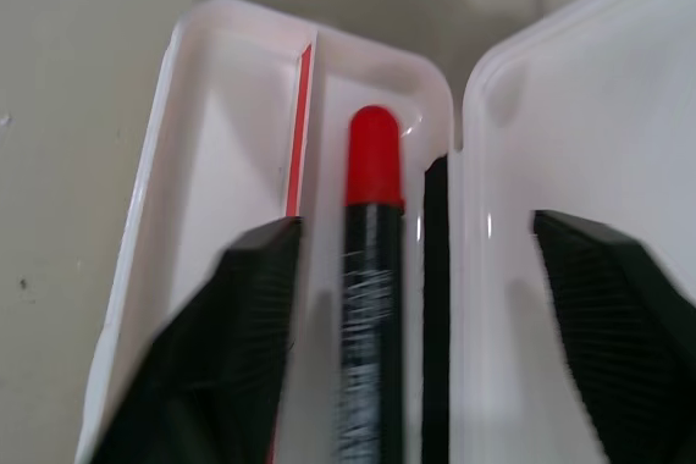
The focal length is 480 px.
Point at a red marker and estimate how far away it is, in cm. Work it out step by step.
Pixel: (371, 308)
Edges: (343, 293), (401, 293)
Span in pixels = 401 - 343 = 58 px
True span ≈ 1.7 cm
Depth = focal length * true span / span in pixels = 480 * 1.7 / 58 = 14.1 cm
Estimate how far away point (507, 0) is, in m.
0.228
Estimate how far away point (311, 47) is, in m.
0.155
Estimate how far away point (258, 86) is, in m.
0.154
